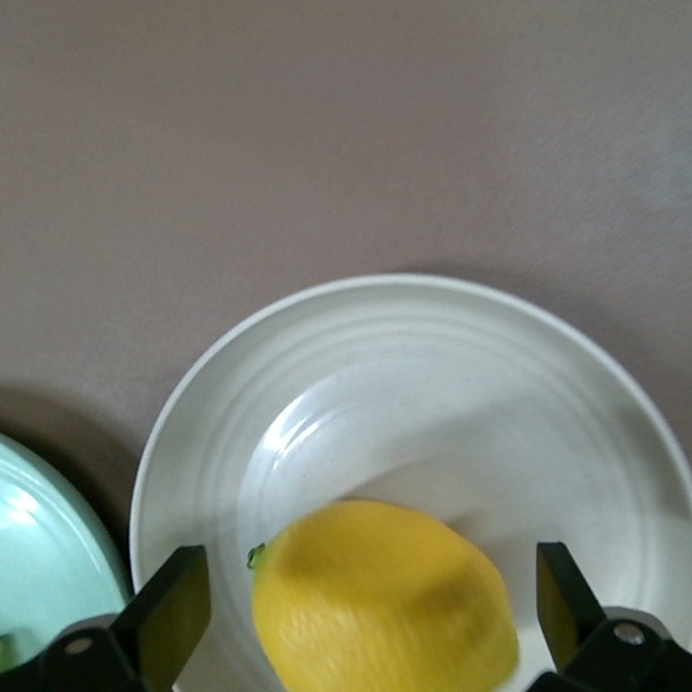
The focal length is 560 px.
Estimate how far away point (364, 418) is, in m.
0.20
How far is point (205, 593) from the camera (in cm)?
14.7
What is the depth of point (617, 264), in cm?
19.1
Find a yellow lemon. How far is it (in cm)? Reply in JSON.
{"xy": [379, 600], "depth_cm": 15.7}
